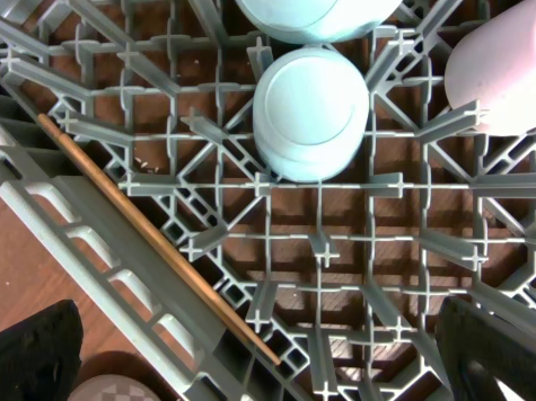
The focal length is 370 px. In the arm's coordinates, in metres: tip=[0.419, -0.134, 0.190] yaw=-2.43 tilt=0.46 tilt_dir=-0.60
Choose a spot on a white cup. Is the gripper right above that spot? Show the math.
White cup: at (313, 92)
Spot straight below the gripper: (284, 245)
Gap right in the picture ≈ 0.018 m
Gap up in the picture ≈ 0.087 m
Picture right, in the arm's axes = (cos(yaw), sin(yaw)) = (cos(-2.43), sin(-2.43)) = (-0.757, -0.653)
Picture up, in the arm's axes = (-sin(yaw), cos(yaw)) = (0.653, -0.757)
Move = gap right × picture right + gap up × picture up = 0.018 × (-0.757, -0.653) + 0.087 × (0.653, -0.757) = (0.043, -0.078) m
New position = tip + move = (0.419, -0.134) + (0.043, -0.078) = (0.462, -0.212) m
Length of the move = √(0.043² + (-0.078)²) = 0.089 m
Lined up (within 0.02 m)? 0.089 ≥ 0.02, so no
